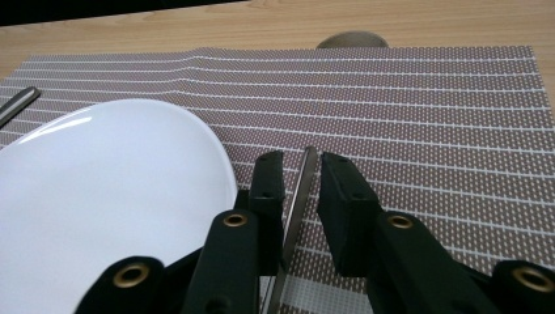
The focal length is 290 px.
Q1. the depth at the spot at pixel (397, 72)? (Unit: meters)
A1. 0.172 meters

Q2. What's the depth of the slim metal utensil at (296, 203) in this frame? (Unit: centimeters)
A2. 12.1 centimeters

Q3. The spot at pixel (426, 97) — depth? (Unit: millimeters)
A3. 156 millimeters

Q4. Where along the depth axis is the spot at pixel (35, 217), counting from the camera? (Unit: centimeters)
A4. 16.5 centimeters

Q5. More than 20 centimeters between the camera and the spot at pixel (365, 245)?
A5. no

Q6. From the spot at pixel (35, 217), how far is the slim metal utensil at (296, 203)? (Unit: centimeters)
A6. 15.7 centimeters

